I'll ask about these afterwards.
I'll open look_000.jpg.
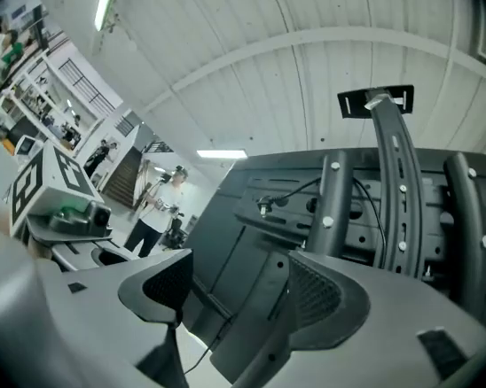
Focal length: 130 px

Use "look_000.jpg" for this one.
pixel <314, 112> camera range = 135.0cm.
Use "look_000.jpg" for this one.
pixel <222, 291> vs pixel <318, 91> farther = Pixel <318, 91>.
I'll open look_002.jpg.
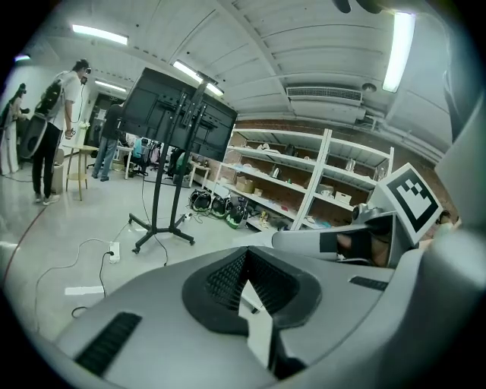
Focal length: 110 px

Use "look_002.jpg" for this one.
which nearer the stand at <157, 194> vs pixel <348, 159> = The stand at <157, 194>.
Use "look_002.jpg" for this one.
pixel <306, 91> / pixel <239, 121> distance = 225.7cm.
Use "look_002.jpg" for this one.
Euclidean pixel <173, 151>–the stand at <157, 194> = 297.1cm.
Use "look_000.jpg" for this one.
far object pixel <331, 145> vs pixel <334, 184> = Pixel <331, 145>.
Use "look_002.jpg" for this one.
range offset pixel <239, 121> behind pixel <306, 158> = 165.0cm.
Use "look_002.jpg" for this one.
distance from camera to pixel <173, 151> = 314.7cm.
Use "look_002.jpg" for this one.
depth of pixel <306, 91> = 148.5cm.
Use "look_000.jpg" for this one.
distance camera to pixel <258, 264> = 30.7cm.
